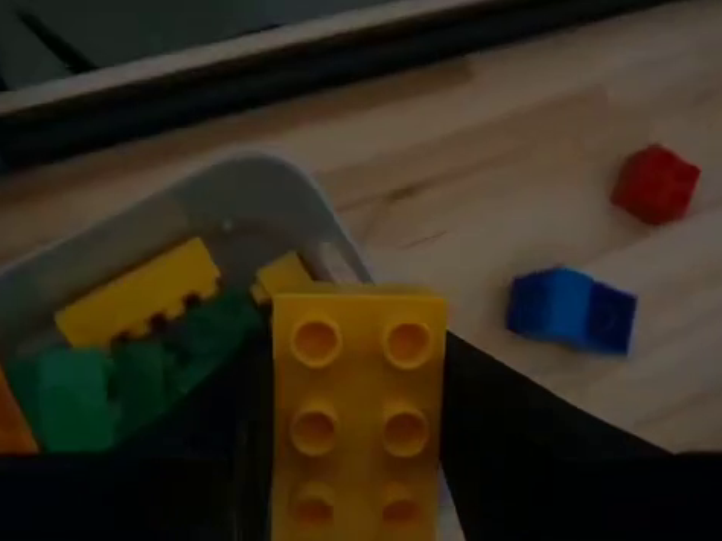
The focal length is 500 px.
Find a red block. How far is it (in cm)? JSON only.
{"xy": [660, 177], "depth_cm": 26.2}
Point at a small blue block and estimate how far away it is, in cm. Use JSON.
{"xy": [571, 311], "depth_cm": 22.7}
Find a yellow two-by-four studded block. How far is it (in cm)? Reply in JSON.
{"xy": [358, 336], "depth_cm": 9.1}
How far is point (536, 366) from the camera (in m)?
0.254
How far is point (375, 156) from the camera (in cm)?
26.0
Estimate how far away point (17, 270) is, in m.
0.151
